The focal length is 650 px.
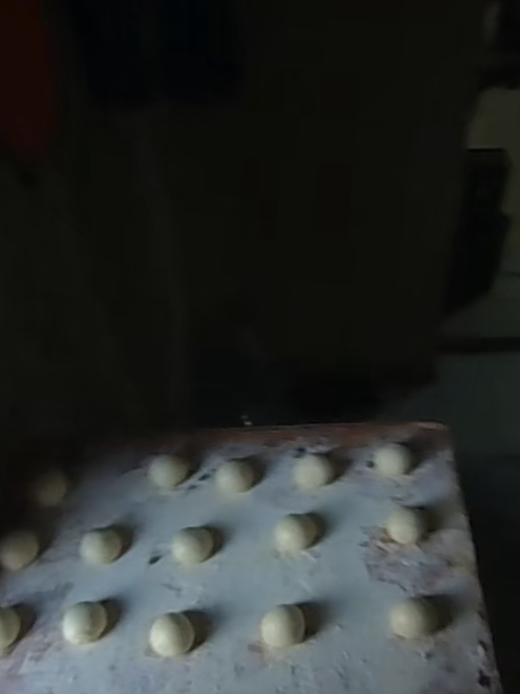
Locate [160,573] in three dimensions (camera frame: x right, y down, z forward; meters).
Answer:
(-0.086, 0.195, 0.532)

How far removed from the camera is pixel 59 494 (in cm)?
58.6

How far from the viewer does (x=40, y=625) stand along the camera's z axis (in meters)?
0.503

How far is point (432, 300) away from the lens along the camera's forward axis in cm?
154.5

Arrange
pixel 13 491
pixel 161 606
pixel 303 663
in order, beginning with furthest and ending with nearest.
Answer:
pixel 13 491
pixel 161 606
pixel 303 663

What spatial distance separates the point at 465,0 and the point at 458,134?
0.726ft

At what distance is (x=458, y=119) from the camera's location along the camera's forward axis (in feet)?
4.723

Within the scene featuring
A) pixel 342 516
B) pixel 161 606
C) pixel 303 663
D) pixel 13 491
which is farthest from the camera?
pixel 13 491

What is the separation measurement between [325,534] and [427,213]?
1046 millimetres

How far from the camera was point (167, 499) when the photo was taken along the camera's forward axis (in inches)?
23.00

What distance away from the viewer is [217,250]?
1.423m

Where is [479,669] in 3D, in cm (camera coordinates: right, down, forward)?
(16.9, 24.6, 44.9)

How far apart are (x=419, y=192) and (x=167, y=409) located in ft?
2.279

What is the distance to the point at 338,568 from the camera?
520 millimetres

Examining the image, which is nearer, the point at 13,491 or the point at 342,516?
the point at 342,516

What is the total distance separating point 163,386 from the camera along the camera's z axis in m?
1.416

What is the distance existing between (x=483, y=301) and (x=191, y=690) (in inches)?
71.09

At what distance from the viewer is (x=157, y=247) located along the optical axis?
4.497ft

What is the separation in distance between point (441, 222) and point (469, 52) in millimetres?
304

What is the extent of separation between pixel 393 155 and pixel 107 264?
604mm

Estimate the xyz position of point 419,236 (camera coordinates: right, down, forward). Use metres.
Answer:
(0.344, -0.217, 1.462)

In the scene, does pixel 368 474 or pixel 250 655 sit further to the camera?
pixel 368 474
